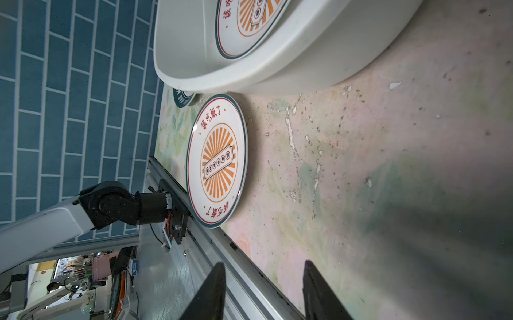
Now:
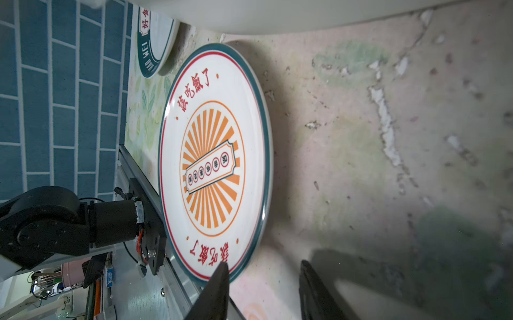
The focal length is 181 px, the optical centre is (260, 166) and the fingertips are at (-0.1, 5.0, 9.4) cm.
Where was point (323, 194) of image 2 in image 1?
[270, 166]
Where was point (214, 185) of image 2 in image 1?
[221, 171]
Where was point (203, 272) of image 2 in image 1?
[213, 221]
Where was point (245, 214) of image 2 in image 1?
[237, 183]
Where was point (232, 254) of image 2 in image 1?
[230, 205]
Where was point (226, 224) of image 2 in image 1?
[227, 192]
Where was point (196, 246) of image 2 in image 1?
[210, 210]
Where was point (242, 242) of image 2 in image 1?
[234, 197]
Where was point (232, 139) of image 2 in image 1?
[232, 144]
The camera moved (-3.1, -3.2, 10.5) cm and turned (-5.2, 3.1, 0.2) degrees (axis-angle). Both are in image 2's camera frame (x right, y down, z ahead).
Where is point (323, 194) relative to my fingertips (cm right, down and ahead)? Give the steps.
In image 1: (270, 166)
Lens distortion: small
Without the rotation = (270, 166) rotated by (5.2, -3.1, -0.2) degrees = (260, 150)
Disparity in x = 260 - 323 = -63 px
Pixels from centre = 260 - 260 = 0 px
Depth = (focal length · move right - pixels from centre · move ahead) / disparity = (181 · (-3.1) - 0 · 10.5) / (-63) = (-561.1 - 0) / (-63) = -561.1 / (-63) = 8.9 cm
Right of the camera = (x - centre x) · depth / focal length = (323 - 260) · 8.9 / 181 = 3.1 cm
Down from the camera = (y - centre y) · depth / focal length = (194 - 166) · 8.9 / 181 = 1.4 cm
From the fingertips = (right, down, depth) - fingertips = (3.1, 1.4, 8.9) - (-0.1, 5.0, 9.4) = (3.2, -3.6, -0.5) cm
If I closed now, would that point be between the fingertips? no
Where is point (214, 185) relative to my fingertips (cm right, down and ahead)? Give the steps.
In image 1: (221, 171)
Lens distortion: small
Without the rotation = (221, 171) rotated by (5.2, -3.1, -0.2) degrees = (211, 155)
Disparity in y = 155 - 185 = -30 px
Pixels from centre = 155 - 166 = -11 px
Depth = (focal length · move down - pixels from centre · move ahead) / disparity = (181 · (-3.2) - (-11) · 10.5) / (-30) = (-579.2 - (-115.5)) / (-30) = -463.7 / (-30) = 15.5 cm
Right of the camera = (x - centre x) · depth / focal length = (214 - 260) · 15.5 / 181 = -3.9 cm
Down from the camera = (y - centre y) · depth / focal length = (185 - 166) · 15.5 / 181 = 1.6 cm
From the fingertips = (right, down, depth) - fingertips = (-3.9, 1.6, 15.5) - (-0.1, 5.0, 9.4) = (-3.8, -3.4, 6.1) cm
If I closed now, would that point be between the fingertips? no
